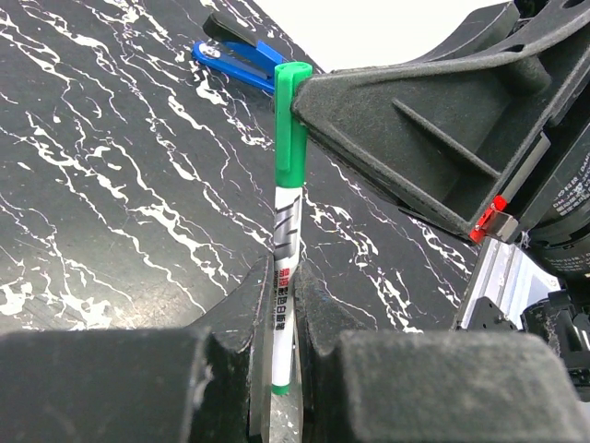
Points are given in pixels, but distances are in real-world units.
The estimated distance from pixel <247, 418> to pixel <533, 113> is 14.0 centimeters.
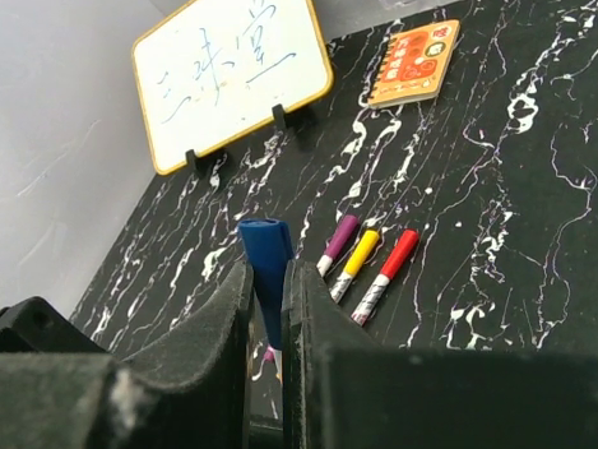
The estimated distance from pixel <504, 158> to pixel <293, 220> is 21.0 centimeters.
